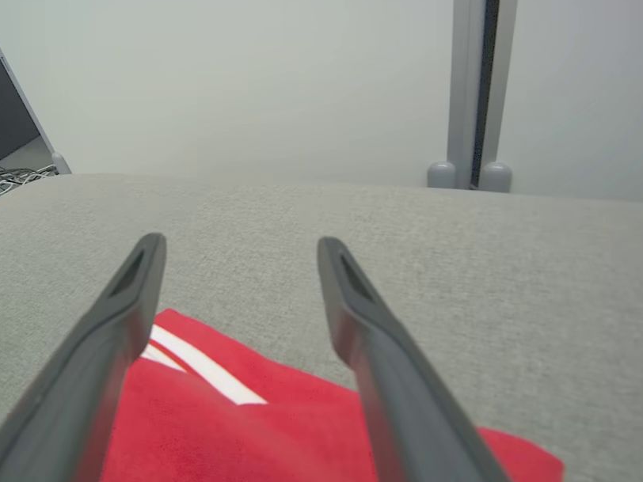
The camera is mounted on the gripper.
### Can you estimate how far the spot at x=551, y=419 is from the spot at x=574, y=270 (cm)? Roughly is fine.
Approx. 11 cm.

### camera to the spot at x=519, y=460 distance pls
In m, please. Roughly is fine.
Approx. 0.16 m.

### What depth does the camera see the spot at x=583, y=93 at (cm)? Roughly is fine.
Approx. 53 cm.

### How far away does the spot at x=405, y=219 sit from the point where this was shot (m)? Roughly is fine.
Approx. 0.32 m.

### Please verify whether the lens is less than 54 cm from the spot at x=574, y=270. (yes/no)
Yes.

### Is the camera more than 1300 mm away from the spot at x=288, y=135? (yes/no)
No.

